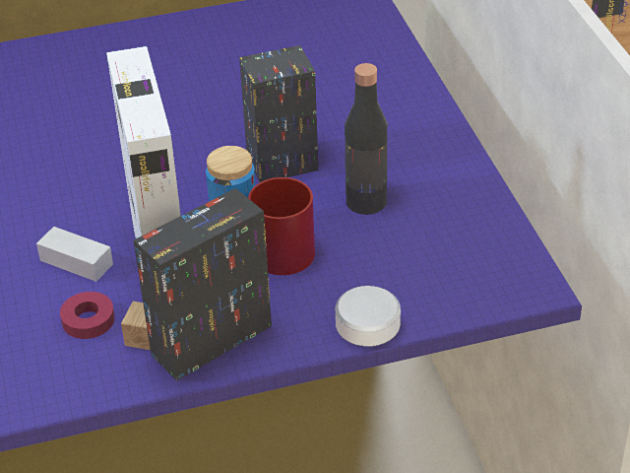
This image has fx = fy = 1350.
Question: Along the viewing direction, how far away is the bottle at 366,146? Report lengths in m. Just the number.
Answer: 1.87

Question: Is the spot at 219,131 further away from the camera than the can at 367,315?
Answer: yes

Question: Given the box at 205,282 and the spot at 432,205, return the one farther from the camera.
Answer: spot at 432,205

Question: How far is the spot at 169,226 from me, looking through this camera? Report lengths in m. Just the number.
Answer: 1.64

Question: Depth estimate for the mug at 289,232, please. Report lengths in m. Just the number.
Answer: 1.81

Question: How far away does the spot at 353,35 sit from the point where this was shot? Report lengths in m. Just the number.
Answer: 2.31

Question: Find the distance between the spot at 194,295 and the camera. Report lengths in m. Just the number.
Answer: 1.65

